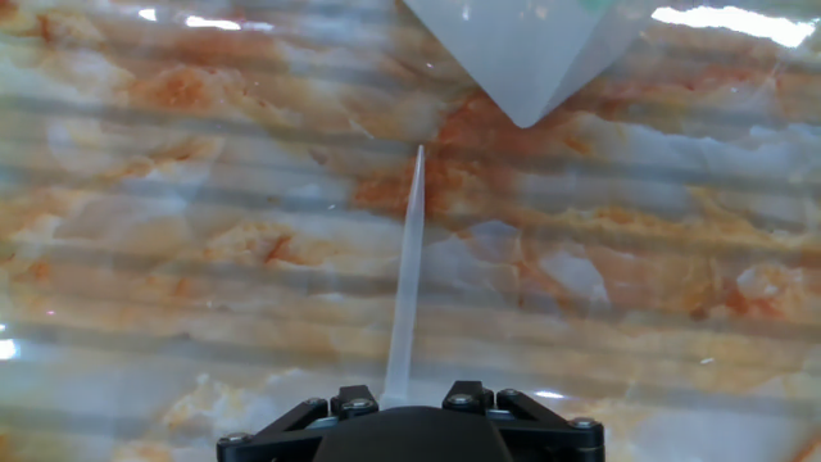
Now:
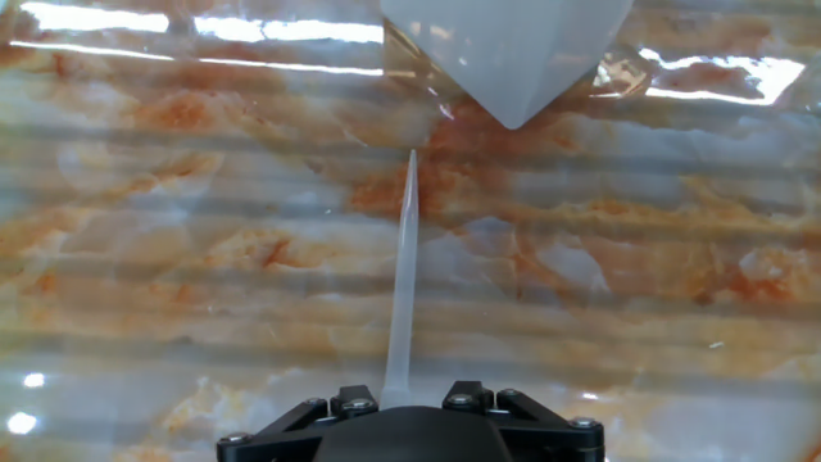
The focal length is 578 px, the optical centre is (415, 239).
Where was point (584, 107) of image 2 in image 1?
[597, 106]
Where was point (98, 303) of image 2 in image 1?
[94, 293]
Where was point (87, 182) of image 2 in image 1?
[79, 163]
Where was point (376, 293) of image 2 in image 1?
[378, 295]
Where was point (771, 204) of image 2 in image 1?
[774, 220]
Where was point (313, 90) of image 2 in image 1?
[318, 73]
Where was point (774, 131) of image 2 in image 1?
[784, 144]
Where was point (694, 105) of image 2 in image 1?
[708, 112]
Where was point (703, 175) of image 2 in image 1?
[710, 186]
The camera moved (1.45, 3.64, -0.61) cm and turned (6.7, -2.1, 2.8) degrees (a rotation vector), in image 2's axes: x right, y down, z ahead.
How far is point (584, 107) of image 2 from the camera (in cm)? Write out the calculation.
Same point in image 1: (597, 106)
Lens distortion: small
With the camera's turn undone = (597, 106) rotated by (-6.7, 2.1, -2.8) degrees = (611, 165)
Shift in y = 165 - 107 = 58 px
Pixels from centre = 165 - 239 = -74 px
Depth = (focal length * move down - pixels from centre * move ahead) / shift = (578 * 3.64 - (-74) * (-0.61)) / 58 = (2103.92 - 45.14) / 58 = 2058.78 / 58 = 35.5 cm
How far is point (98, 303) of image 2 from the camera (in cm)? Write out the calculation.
Same point in image 1: (94, 293)
Lens distortion: small
With the camera's turn undone = (94, 293) rotated by (-6.7, 2.1, -2.8) degrees = (120, 376)
Shift in y = 376 - 303 = 73 px
Pixels from centre = 376 - 239 = 137 px
Depth = (focal length * move down - pixels from centre * move ahead) / shift = (578 * 3.64 - 137 * (-0.61)) / 73 = (2103.92 - (-83.57)) / 73 = 2187.49 / 73 = 30.0 cm
